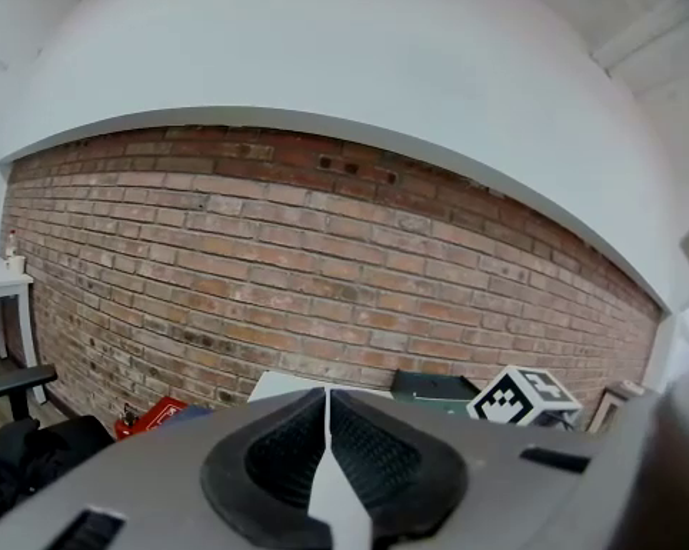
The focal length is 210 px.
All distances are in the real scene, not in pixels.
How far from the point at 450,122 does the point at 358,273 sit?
47.6 cm

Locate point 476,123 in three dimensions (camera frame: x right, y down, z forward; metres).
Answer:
(0.359, -0.406, 0.470)

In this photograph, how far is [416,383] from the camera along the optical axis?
1.830ft

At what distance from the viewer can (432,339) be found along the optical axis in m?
0.634

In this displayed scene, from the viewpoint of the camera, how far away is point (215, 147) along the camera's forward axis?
55.2 cm

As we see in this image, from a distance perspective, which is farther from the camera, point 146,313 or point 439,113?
point 146,313

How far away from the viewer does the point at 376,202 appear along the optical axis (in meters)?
0.603

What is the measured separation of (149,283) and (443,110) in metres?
1.004

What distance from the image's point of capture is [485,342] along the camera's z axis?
65.4cm

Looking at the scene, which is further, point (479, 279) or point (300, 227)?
point (479, 279)

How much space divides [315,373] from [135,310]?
2.150 ft

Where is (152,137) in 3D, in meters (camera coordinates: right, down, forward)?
(-0.669, -0.500, 0.524)

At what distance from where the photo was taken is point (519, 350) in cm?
67.3

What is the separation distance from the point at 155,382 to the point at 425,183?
1.131 meters

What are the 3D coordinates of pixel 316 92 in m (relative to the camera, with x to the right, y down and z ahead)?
(-0.060, -0.446, 0.433)

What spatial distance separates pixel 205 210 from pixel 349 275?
473mm

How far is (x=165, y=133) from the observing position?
529mm

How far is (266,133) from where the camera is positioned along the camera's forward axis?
56.5 centimetres

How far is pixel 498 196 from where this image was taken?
2.096 ft

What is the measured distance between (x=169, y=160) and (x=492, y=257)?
111.3 centimetres

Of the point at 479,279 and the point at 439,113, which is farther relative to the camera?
the point at 479,279
